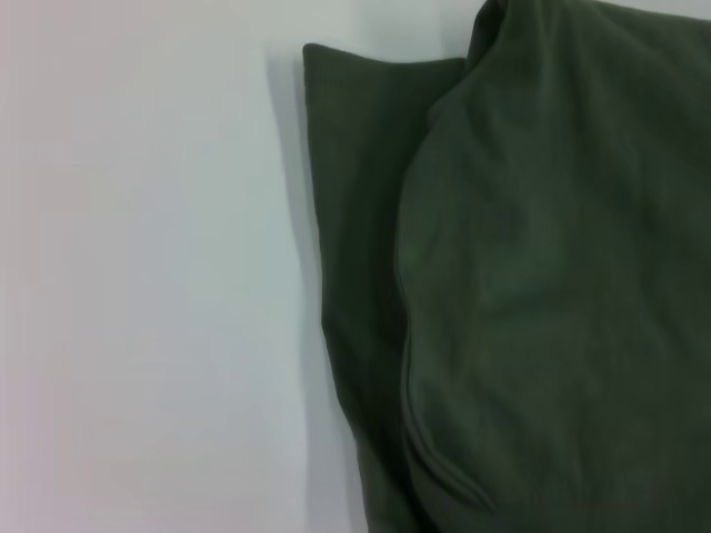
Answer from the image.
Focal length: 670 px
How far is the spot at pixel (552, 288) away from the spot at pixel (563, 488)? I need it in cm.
6.7 centimeters
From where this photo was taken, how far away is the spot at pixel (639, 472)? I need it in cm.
22.2 centimeters
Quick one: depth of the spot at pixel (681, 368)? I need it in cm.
23.8 centimeters
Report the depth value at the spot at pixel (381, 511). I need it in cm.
21.4 centimeters
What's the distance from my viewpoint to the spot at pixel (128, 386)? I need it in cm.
21.5 centimeters
